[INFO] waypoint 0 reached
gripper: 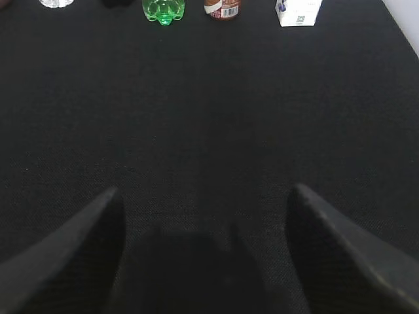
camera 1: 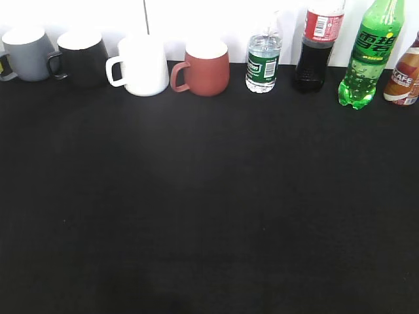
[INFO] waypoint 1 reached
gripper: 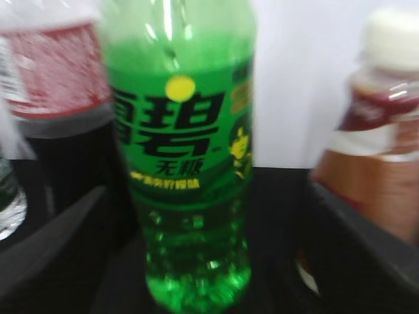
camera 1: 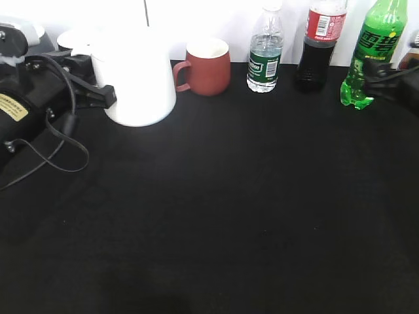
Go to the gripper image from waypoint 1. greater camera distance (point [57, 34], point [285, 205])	point [285, 205]
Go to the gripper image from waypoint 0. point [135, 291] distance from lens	22 cm
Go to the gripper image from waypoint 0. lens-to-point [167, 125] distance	32 cm
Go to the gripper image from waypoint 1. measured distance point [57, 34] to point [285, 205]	22 cm
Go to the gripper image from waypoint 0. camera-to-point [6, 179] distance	28 cm
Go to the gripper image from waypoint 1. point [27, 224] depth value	27 cm
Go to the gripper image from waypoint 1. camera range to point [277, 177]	32 cm
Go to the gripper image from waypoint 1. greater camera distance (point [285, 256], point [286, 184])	point [286, 184]
